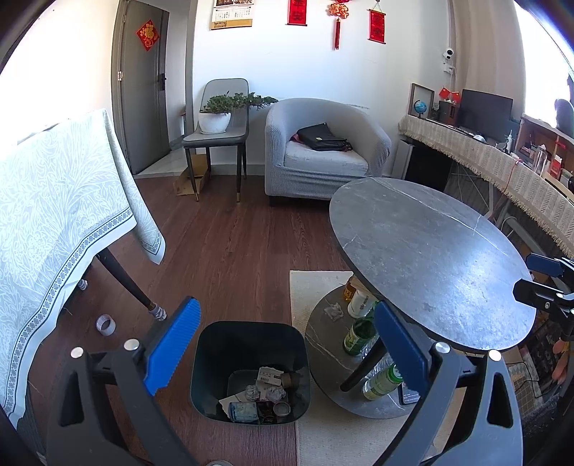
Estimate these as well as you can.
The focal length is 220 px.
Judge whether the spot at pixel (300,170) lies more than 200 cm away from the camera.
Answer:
nope
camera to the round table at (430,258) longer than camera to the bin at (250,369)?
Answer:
nope
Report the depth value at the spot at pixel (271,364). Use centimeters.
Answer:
57.4 cm
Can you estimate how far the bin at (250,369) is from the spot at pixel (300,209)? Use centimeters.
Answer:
99.8 cm
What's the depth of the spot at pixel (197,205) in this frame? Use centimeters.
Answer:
137.1 cm
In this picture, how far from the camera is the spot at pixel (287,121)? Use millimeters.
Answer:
1267 mm
